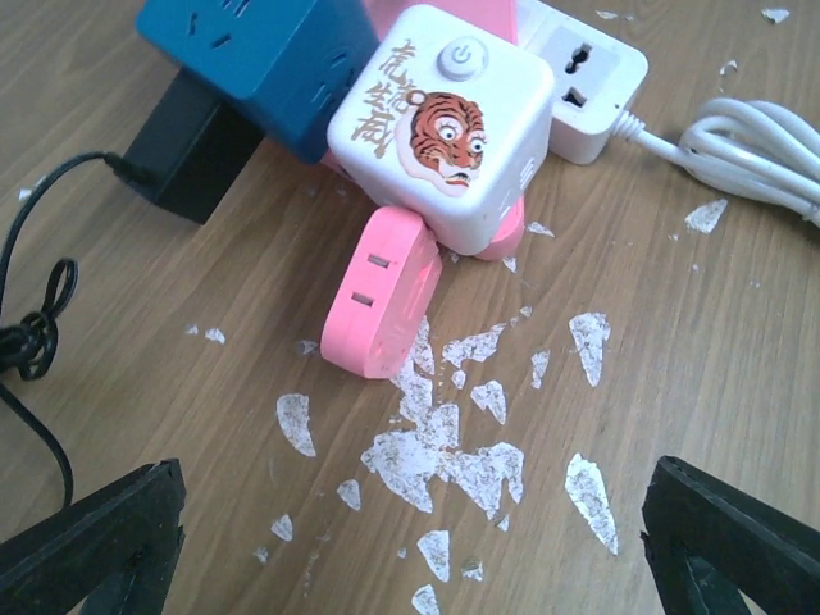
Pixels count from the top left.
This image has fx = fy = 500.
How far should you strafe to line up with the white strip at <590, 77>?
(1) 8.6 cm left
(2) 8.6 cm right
(2)
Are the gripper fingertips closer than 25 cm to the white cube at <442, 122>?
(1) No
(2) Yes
(2)
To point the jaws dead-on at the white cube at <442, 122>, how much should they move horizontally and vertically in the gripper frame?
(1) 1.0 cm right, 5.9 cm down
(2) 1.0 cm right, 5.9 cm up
(2)
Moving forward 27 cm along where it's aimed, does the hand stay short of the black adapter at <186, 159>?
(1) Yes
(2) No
(2)
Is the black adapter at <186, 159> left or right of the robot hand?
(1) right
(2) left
(2)
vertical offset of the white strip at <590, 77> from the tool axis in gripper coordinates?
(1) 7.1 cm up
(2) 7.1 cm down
(1)
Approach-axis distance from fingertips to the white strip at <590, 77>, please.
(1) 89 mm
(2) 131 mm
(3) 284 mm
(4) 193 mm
(4)
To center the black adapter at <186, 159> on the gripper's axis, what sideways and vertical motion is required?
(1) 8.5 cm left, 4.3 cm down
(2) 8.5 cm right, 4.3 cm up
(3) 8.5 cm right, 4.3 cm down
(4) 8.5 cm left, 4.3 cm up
(4)
